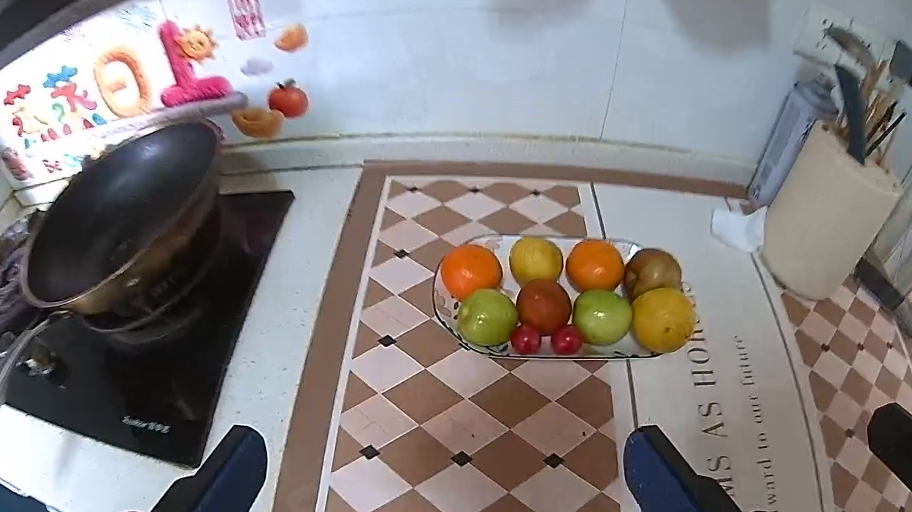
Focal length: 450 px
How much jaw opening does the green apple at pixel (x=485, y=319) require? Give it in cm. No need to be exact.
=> roughly 6 centimeters
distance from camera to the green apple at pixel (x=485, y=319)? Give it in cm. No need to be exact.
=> 41 centimeters or so.
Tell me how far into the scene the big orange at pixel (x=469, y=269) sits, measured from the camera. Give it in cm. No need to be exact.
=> The camera is 44 centimeters from the big orange at pixel (x=469, y=269).
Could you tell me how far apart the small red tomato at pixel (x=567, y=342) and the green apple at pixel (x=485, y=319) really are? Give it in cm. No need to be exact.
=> My estimate is 8 centimeters.
